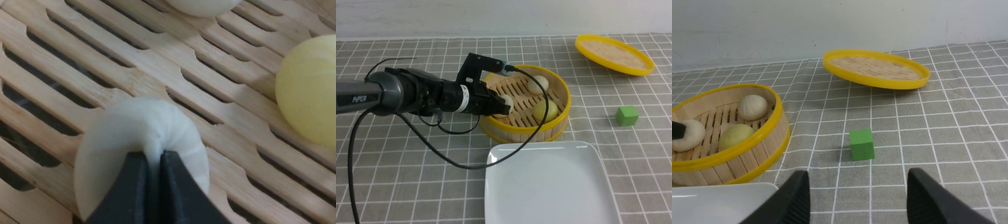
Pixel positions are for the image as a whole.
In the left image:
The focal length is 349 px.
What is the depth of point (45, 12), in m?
0.186
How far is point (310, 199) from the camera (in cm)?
16.5
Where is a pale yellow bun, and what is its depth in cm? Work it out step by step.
Location: (331, 91)
Edge pixels: (328, 34), (328, 147)
Span in the image = 147 − 34 = 113 px
Physical span ≈ 5.6 cm
Distance = focal length × physical span ÷ span in the image = 349 × 5.6 ÷ 113 = 17.3 cm
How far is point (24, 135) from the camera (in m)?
0.159
